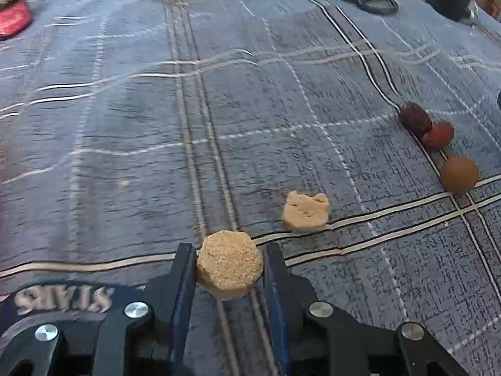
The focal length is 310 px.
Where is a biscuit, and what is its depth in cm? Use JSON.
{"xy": [229, 269], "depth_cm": 10.8}
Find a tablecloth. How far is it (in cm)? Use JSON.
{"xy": [232, 94], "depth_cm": 20.9}
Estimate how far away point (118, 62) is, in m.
0.237
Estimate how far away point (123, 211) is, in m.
0.155
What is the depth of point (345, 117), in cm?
19.5
